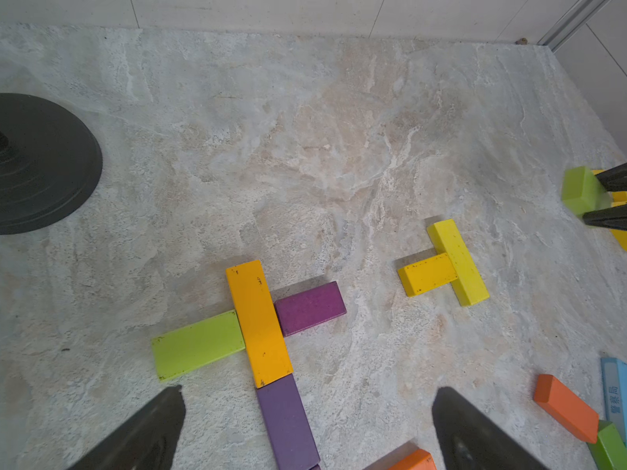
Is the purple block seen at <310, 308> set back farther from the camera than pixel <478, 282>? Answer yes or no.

No.

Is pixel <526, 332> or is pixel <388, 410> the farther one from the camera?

Pixel <526, 332>.

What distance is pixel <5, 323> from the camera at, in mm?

170 mm.

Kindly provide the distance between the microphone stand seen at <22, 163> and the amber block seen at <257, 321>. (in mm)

210 mm.

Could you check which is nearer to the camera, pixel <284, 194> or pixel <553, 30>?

Pixel <284, 194>.

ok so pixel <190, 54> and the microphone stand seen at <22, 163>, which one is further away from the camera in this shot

Pixel <190, 54>.

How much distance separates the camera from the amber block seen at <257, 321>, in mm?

202 mm.

